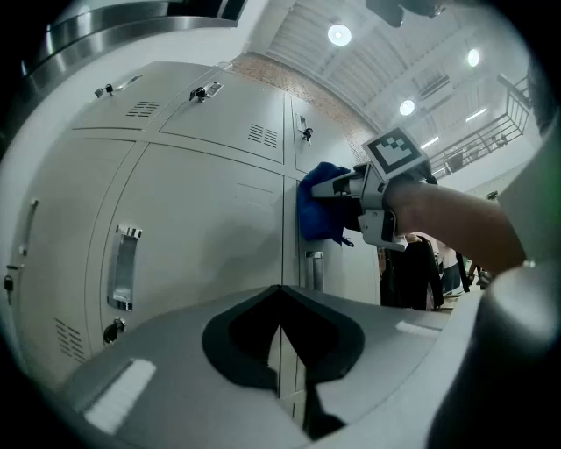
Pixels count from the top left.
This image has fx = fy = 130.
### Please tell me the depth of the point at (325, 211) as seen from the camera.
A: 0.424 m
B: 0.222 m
B

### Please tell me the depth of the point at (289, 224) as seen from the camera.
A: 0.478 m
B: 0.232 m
B

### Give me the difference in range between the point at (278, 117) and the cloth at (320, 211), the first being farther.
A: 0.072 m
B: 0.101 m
B

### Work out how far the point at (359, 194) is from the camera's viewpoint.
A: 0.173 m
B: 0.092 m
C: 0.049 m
A

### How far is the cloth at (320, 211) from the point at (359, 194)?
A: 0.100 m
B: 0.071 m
B

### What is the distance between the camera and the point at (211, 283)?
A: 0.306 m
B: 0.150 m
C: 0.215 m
B

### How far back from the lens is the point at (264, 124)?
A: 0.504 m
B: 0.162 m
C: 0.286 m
C

